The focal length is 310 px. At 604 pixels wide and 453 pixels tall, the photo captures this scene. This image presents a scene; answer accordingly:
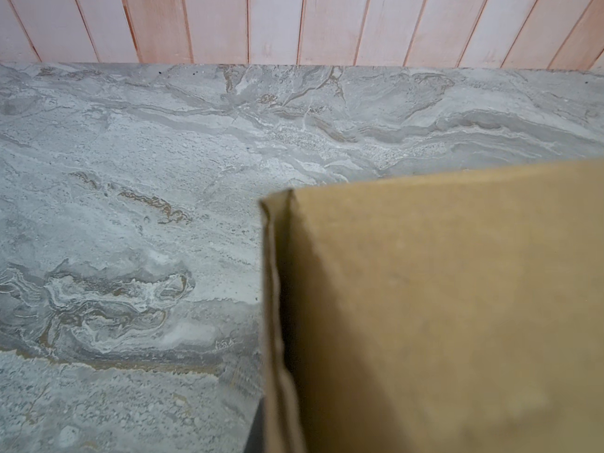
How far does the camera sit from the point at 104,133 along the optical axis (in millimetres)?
306

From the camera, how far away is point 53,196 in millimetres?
256

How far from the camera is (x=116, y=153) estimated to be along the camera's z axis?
0.293 m

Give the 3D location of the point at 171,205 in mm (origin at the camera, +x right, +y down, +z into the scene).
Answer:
(-114, -16, 265)

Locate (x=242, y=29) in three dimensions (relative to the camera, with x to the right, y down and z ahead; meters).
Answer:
(-0.074, -0.223, 0.382)

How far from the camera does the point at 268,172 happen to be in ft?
0.983

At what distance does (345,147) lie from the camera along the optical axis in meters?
0.331

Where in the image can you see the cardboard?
(496, 332)

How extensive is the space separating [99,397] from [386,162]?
11.69 inches

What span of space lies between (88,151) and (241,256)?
0.188 meters

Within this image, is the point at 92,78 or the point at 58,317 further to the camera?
the point at 92,78

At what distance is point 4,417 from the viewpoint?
167 millimetres

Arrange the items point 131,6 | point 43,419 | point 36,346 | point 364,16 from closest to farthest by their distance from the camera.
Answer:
point 43,419 → point 36,346 → point 131,6 → point 364,16

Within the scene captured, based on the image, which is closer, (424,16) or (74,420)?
(74,420)

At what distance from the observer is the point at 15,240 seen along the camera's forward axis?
0.753ft

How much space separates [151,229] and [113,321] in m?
0.074

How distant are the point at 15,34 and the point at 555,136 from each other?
633mm

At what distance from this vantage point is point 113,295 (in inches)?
8.47
